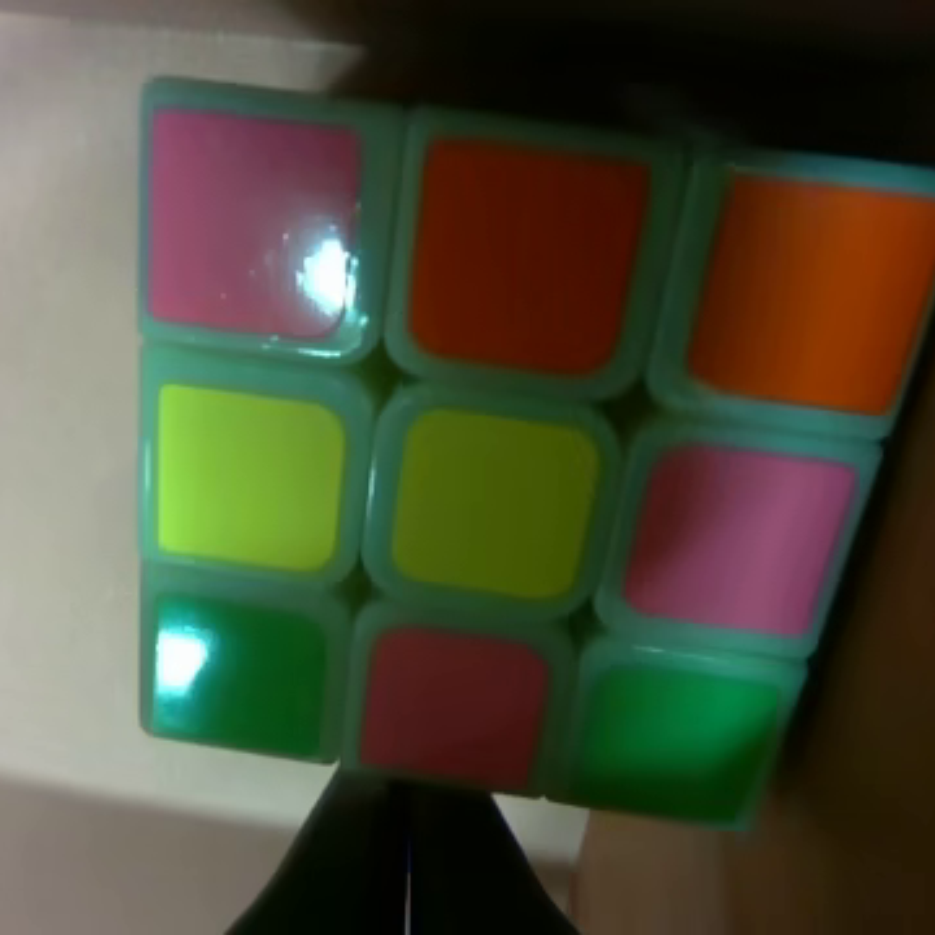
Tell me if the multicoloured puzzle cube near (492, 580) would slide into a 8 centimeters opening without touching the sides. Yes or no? yes
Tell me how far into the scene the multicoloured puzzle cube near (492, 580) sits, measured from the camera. 6.6 centimeters
